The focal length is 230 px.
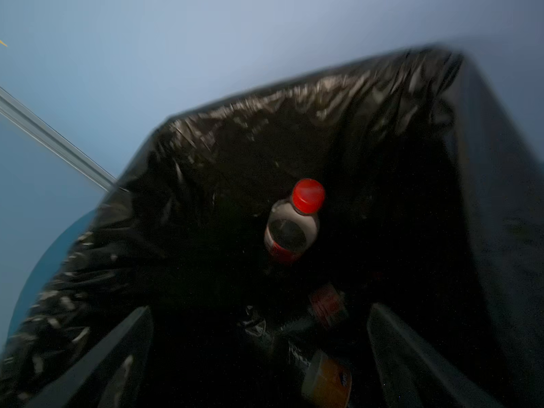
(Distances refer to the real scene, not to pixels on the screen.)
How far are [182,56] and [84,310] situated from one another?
275 millimetres

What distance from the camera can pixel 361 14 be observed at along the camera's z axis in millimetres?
202

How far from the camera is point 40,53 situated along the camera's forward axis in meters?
0.31

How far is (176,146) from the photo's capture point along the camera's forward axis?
250mm

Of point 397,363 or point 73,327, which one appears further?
point 73,327

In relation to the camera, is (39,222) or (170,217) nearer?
(170,217)

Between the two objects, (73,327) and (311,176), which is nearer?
(73,327)

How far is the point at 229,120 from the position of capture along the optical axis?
0.24m

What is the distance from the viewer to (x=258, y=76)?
271mm

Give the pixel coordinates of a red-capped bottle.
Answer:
(293, 226)

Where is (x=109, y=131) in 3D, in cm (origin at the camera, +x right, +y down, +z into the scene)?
(-33.3, -14.1, 43.6)

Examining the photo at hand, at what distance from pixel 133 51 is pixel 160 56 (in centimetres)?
4.1

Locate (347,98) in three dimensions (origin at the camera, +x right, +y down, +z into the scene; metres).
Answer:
(0.066, -0.087, 0.202)

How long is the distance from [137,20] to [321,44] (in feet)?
0.70

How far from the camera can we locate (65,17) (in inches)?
10.15

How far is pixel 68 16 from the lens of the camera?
0.840ft

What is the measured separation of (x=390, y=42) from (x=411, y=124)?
8.4cm

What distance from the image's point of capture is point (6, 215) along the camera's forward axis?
467 mm
